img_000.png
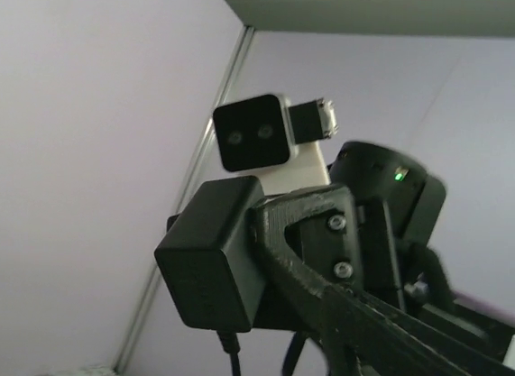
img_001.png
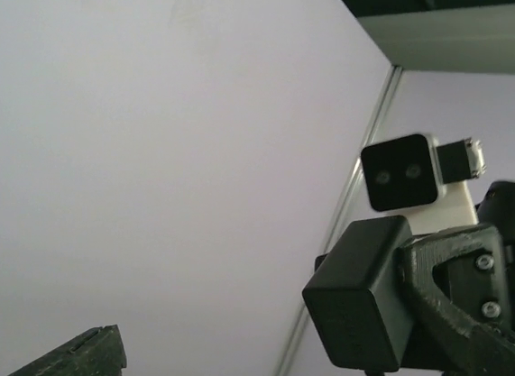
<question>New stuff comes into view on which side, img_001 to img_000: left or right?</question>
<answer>Right.</answer>
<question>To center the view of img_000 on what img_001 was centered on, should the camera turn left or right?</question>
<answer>Left.</answer>
